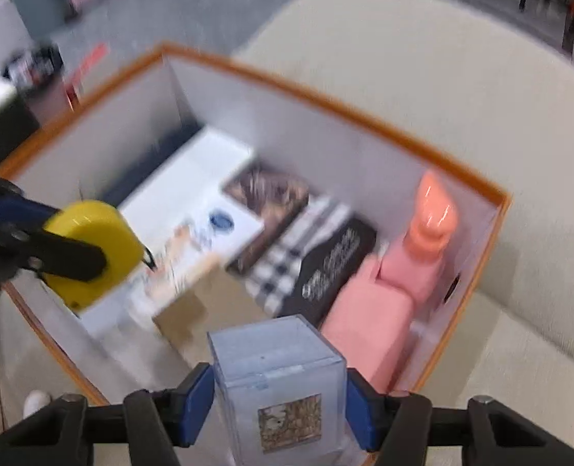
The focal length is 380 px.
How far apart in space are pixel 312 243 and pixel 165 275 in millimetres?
105

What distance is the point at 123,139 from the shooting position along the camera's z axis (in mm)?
299

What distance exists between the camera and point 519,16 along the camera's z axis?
4.347 ft

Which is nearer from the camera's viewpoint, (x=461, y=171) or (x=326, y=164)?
(x=461, y=171)

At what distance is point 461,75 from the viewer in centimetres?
30.0

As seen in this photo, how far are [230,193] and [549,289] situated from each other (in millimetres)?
263

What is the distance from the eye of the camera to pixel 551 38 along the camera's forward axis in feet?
4.069

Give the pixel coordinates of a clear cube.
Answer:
(280, 389)

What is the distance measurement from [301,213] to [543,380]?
0.237 m

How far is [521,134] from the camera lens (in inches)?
10.66

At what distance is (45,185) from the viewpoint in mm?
251

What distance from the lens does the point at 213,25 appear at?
1.232 m

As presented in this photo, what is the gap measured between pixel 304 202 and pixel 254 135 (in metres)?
0.067

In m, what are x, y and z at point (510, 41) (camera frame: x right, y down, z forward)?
(0.225, -0.204, 0.308)

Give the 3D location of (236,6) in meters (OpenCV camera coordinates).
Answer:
(-0.188, -0.897, 1.308)

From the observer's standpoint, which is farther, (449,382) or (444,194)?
(449,382)

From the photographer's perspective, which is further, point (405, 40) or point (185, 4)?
point (185, 4)

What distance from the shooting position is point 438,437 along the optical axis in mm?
72
